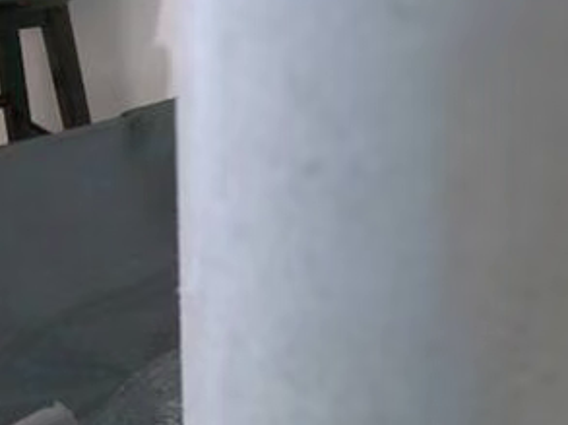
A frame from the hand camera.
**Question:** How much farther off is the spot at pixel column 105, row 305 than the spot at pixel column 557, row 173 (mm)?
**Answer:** 256 millimeters.

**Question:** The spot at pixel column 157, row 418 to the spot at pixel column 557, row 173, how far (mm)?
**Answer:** 43 millimeters.

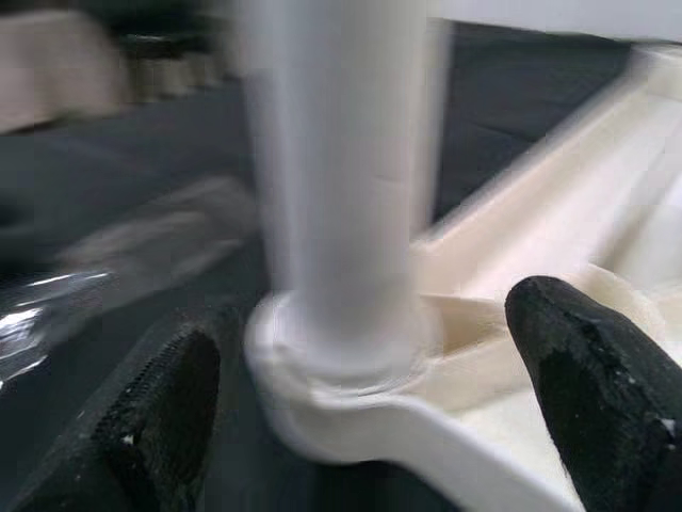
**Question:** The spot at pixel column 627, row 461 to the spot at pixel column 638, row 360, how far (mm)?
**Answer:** 14 millimeters.

